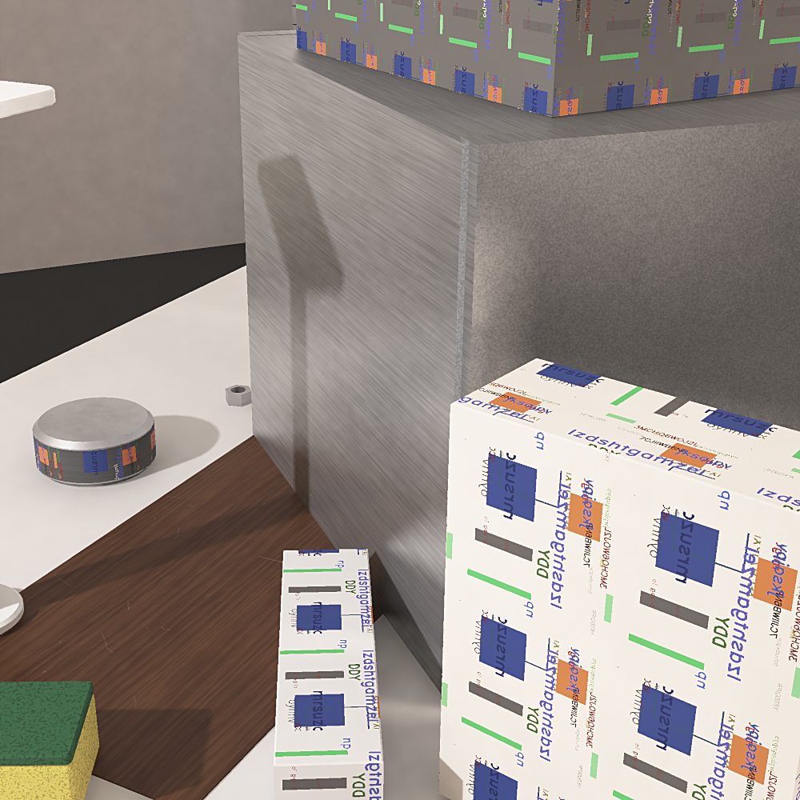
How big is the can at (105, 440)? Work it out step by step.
Real size ~ 8.2 cm
Opposite edges: (34, 446), (154, 437)
Size in the image = sqrt((154 - 34)**2 + (446 - 437)**2) = 120 px
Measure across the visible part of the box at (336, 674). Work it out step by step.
Real size ~ 4.8 cm
Opposite edges: (278, 674), (376, 674)
Size in the image = 376 - 278 = 98 px
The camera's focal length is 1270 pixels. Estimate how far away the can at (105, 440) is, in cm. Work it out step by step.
Depth = focal length * real size / size in the image = 1270 * 8.2 / 120 = 86.8 cm
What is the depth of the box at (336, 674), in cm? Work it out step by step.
Depth = focal length * real size / size in the image = 1270 * 4.8 / 98 = 62.2 cm
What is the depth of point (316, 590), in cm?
69.8
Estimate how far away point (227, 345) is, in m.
1.145
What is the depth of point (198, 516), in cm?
85.2
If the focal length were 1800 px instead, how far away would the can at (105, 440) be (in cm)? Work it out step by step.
Depth = focal length * real size / size in the image = 1800 * 8.2 / 120 = 123.0 cm
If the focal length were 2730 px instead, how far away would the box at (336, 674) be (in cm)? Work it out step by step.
Depth = focal length * real size / size in the image = 2730 * 4.8 / 98 = 133.7 cm
